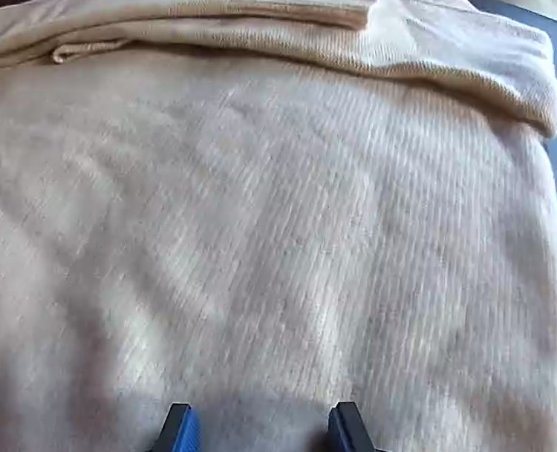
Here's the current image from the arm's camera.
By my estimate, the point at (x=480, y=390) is 129 mm from the camera.
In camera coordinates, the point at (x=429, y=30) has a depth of 277 mm.
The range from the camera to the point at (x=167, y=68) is 252 mm.
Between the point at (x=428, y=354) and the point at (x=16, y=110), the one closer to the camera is the point at (x=428, y=354).
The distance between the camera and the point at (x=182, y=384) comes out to 132 mm.
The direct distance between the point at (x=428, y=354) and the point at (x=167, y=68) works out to 208 mm.
